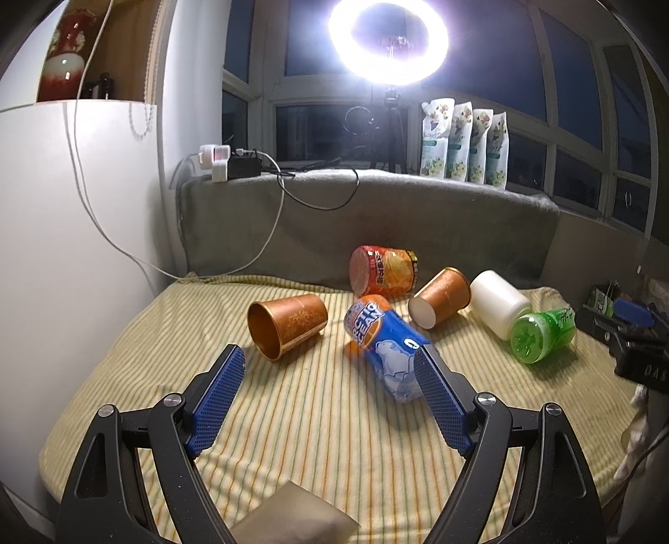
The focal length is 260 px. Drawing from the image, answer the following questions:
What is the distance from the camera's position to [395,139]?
0.47 m

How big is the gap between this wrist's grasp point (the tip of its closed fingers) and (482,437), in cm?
8.9

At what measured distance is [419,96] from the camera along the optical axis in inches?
36.83

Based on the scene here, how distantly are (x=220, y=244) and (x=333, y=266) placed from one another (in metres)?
0.23

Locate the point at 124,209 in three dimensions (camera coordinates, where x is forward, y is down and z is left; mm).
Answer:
(349, -126, 376)

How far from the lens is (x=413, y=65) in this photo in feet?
1.30

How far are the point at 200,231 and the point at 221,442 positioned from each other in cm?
41.5

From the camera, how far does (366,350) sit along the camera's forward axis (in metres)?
0.27

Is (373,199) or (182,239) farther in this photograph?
(182,239)

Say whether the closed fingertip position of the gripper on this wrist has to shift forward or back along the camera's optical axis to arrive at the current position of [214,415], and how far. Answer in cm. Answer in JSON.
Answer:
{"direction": "back", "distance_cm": 5.4}

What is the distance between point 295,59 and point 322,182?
1.00 meters

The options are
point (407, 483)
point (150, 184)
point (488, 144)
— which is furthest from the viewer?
point (488, 144)

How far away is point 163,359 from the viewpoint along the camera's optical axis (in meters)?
0.28

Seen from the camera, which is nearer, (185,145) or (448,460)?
(448,460)

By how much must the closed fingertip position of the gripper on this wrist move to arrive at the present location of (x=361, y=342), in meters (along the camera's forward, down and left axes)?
(0.149, 0.036, -0.035)

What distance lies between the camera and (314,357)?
0.30m

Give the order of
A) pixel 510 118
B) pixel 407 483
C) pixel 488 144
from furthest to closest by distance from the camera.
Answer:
pixel 510 118
pixel 488 144
pixel 407 483

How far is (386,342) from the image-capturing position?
24.5 cm

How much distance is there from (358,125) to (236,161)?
861 mm

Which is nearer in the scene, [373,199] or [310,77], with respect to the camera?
[373,199]

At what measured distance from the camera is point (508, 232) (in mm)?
437

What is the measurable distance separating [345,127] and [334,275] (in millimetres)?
924

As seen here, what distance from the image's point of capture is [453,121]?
54.1 cm

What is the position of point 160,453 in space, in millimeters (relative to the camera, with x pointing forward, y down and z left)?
(46, 47, 46)

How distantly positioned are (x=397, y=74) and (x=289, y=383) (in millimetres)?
597

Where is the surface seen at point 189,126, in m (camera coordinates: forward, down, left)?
(0.492, -0.381, 0.352)

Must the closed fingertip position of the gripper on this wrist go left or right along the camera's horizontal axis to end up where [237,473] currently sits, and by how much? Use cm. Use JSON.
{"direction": "left", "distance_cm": 7.7}
